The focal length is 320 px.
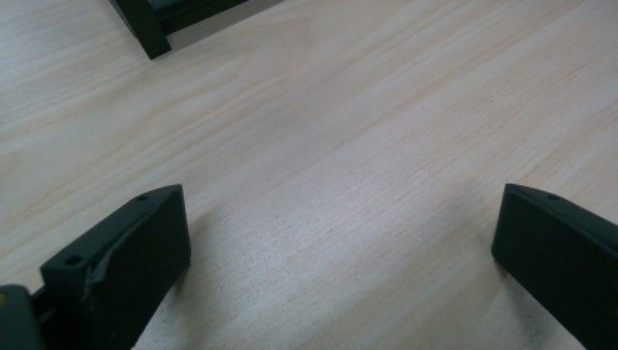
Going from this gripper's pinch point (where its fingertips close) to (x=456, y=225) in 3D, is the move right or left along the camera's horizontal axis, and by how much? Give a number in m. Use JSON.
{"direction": "right", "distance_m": 0.039}

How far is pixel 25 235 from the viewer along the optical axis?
0.339 feet

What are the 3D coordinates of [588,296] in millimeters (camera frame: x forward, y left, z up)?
(61, -54, -23)

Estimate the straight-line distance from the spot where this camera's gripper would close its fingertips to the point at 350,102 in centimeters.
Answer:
3.9

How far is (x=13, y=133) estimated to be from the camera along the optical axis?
4.73 inches

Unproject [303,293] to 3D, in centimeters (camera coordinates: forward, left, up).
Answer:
(9.5, 0.2, -3.6)

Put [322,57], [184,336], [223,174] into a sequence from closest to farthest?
[184,336], [223,174], [322,57]

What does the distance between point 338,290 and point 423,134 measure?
65 mm

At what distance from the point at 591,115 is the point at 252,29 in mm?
145

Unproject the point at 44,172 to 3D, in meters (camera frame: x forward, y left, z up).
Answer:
(0.113, 0.096, 0.001)

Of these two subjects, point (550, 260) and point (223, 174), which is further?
point (223, 174)

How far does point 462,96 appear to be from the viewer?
0.127 meters

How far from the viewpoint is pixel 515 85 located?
0.130m

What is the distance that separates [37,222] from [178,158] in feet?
0.163

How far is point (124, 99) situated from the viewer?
127 mm

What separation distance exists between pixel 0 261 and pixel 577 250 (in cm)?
15.5

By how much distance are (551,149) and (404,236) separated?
0.221 ft

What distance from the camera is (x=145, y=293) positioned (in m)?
0.067

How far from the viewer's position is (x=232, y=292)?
96mm

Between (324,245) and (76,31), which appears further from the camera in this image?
(76,31)

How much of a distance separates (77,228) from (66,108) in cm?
5.3

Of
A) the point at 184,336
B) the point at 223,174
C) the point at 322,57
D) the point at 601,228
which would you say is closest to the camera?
the point at 601,228

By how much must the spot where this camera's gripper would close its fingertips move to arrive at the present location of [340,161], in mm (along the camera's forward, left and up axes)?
(1, -2, 13)

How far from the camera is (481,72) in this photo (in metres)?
0.133

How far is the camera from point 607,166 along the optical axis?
113mm

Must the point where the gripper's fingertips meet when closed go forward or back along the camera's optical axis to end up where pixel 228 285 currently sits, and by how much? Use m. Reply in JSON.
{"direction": "back", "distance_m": 0.017}

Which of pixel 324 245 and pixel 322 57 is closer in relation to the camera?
pixel 324 245
